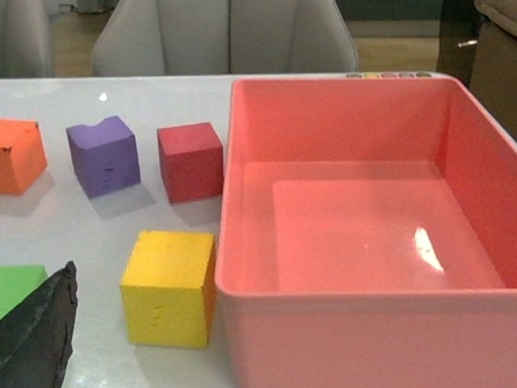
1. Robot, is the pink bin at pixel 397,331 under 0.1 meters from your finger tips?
no
